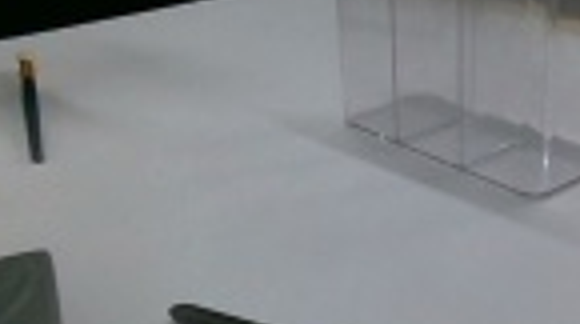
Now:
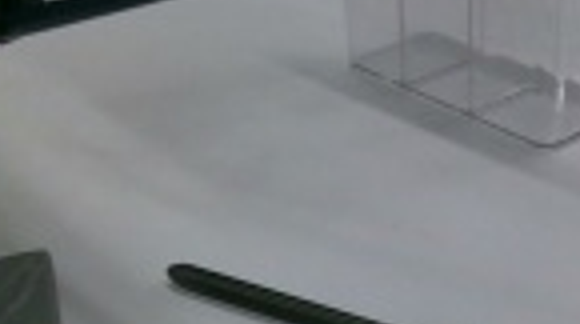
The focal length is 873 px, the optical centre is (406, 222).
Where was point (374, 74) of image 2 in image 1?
[369, 131]
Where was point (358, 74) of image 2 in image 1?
[353, 132]
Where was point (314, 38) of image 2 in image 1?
[311, 99]
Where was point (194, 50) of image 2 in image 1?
[195, 110]
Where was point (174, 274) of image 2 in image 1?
[176, 314]
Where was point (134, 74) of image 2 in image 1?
[137, 132]
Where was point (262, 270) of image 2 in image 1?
[261, 310]
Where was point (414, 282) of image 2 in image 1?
[408, 320]
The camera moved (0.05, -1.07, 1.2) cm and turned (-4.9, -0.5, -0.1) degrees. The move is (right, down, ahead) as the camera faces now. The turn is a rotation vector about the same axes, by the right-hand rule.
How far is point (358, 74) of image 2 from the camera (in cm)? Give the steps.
Same point in image 1: (353, 132)
Lens distortion: small
With the camera's turn undone = (353, 132) rotated by (4.9, 0.5, 0.1) degrees = (360, 56)
Parallax in y = 56 − 74 = -18 px
Pixels from centre = 56 − 222 = -166 px
Depth = (focal length × move down − pixels from centre × move ahead) ÷ parallax = (873 × (-1.07) − (-166) × 1.2) ÷ (-18) = (-934.11 − (-199.2)) ÷ (-18) = -734.91 ÷ (-18) = 40.8 cm
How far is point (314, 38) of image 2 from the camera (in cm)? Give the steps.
Same point in image 1: (311, 99)
Lens distortion: small
With the camera's turn undone = (311, 99) rotated by (4.9, 0.5, 0.1) degrees = (318, 22)
Parallax in y = 22 − 38 = -16 px
Pixels from centre = 22 − 222 = -200 px
Depth = (focal length × move down − pixels from centre × move ahead) ÷ parallax = (873 × (-1.07) − (-200) × 1.2) ÷ (-16) = (-934.11 − (-240)) ÷ (-16) = -694.11 ÷ (-16) = 43.4 cm
